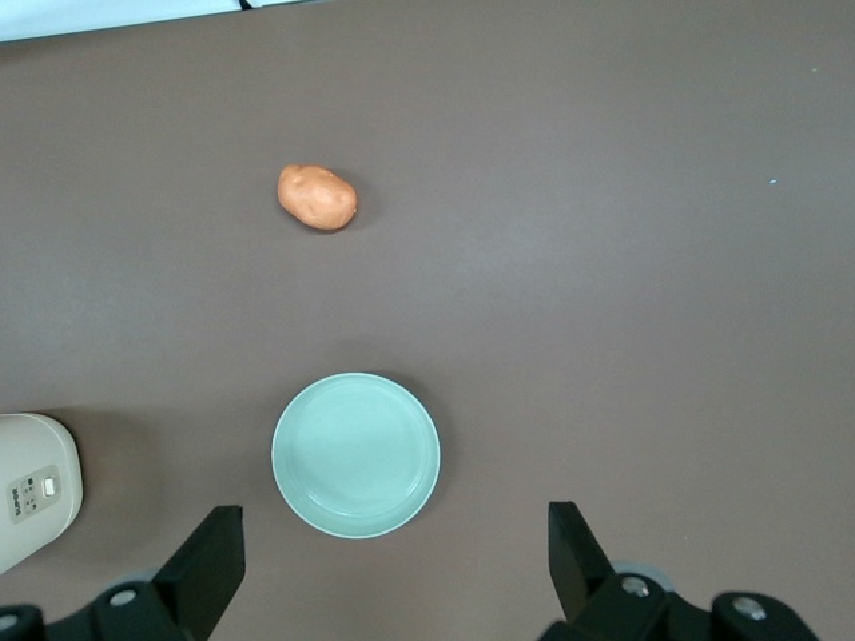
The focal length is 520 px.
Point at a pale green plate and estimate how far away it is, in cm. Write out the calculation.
Pixel: (354, 454)
Endpoints: (271, 456), (440, 456)
Size in the image = 440 - 271 = 169 px
True size ≈ 19.9 cm
Distance = focal length × true size / size in the image = 520 × 19.9 / 169 = 61.2 cm
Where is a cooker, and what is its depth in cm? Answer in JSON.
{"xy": [32, 488], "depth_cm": 53.7}
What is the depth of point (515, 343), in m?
0.626
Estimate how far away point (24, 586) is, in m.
0.635
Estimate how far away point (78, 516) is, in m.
0.633
